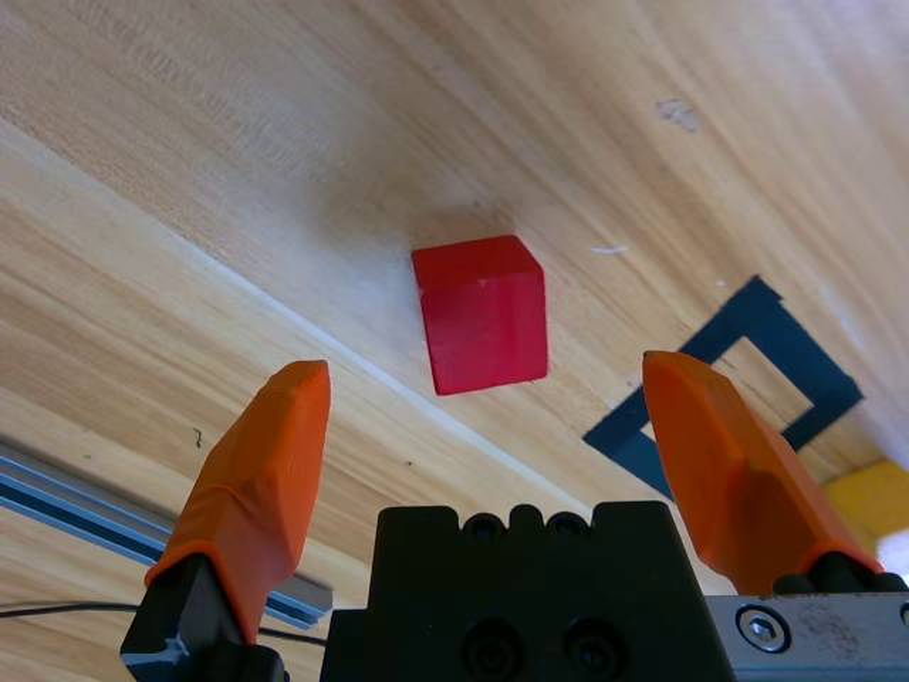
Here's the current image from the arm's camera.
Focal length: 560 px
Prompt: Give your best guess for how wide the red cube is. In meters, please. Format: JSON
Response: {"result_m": 0.039}

